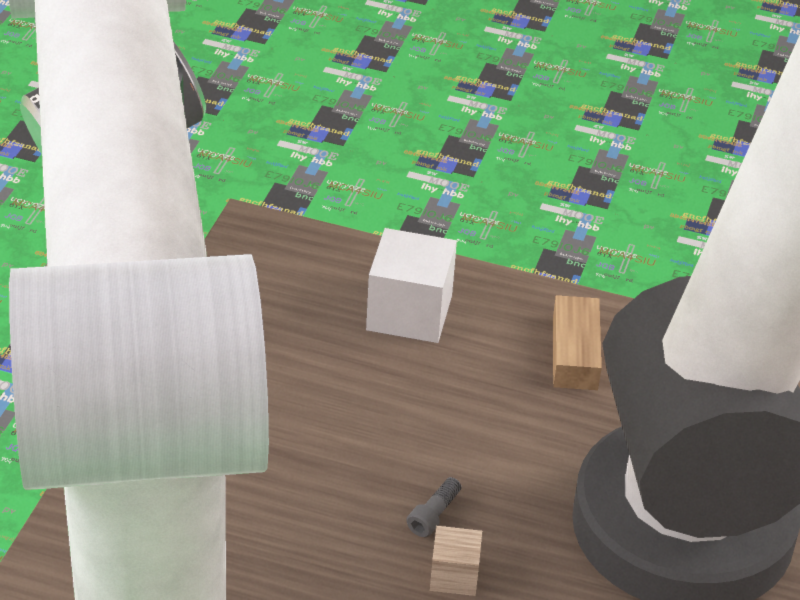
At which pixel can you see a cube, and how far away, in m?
(410, 285), 1.377 m

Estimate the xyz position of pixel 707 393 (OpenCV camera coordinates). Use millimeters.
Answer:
(176, 54, 1148)

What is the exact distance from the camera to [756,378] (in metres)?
1.141

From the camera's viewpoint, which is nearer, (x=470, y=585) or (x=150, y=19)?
(x=150, y=19)

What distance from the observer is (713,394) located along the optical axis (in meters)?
1.145

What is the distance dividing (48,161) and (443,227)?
1.946 m

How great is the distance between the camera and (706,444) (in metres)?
1.149

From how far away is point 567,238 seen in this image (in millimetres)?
2870

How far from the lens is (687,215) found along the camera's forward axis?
2922 mm

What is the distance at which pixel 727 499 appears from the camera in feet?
3.882

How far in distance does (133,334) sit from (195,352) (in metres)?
0.026

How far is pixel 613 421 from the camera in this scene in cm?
135.7

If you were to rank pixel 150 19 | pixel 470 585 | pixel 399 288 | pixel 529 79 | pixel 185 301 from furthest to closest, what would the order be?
pixel 529 79, pixel 399 288, pixel 470 585, pixel 150 19, pixel 185 301

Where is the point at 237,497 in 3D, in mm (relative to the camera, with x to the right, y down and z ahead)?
(-105, 127, 1289)

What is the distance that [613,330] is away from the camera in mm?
1234

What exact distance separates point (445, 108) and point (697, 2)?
53.6 centimetres

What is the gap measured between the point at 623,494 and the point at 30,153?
1.861 metres

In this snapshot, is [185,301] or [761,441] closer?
[185,301]
